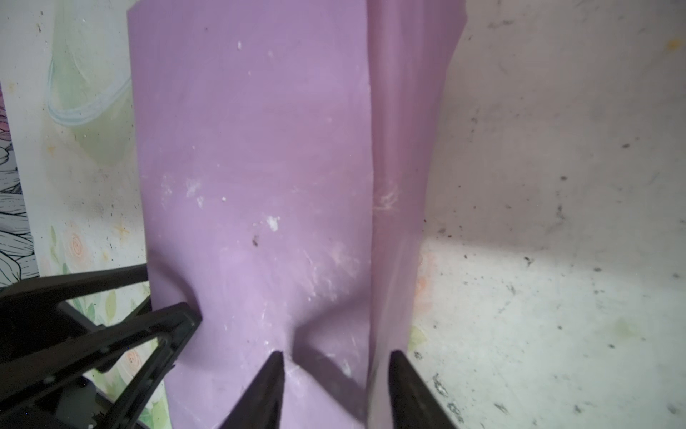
the point at [455, 95] or the point at [280, 297] nearer camera	The point at [280, 297]
depth at the point at [211, 167]	0.098 m
sensor-to-point at [306, 139] distance	0.076 m
the point at [297, 390] range from camera	0.097 m
depth reading for the point at [600, 172]	0.110 m
